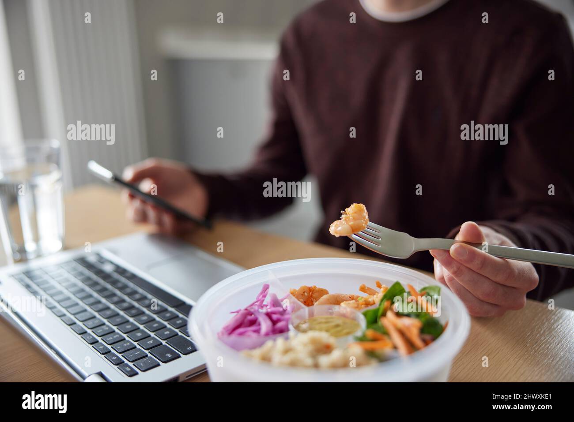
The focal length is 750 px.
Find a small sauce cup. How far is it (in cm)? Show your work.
Pixel: (330, 312)
Endpoints: (292, 313), (366, 325)
Apparent size = √((366 - 292)² + (325 - 313)²) = 75 px
Actual size ≈ 4.9 cm
Depth = focal length × actual size / apparent size = 750 × 4.9 / 75 = 49.0 cm
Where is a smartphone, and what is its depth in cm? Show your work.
Pixel: (144, 196)
Endpoints: (88, 166), (210, 227)
Apparent size = √((210 - 88)² + (227 - 166)²) = 136 px
Actual size ≈ 13.9 cm
Depth = focal length × actual size / apparent size = 750 × 13.9 / 136 = 76.7 cm
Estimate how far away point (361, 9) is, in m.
0.932
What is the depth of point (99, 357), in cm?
53.2
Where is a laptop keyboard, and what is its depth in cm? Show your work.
Pixel: (114, 311)
Endpoints: (15, 274), (193, 351)
Apparent size = √((193 - 15)² + (351 - 274)²) = 194 px
Actual size ≈ 15.6 cm
Depth = focal length × actual size / apparent size = 750 × 15.6 / 194 = 60.3 cm
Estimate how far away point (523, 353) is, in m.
0.549
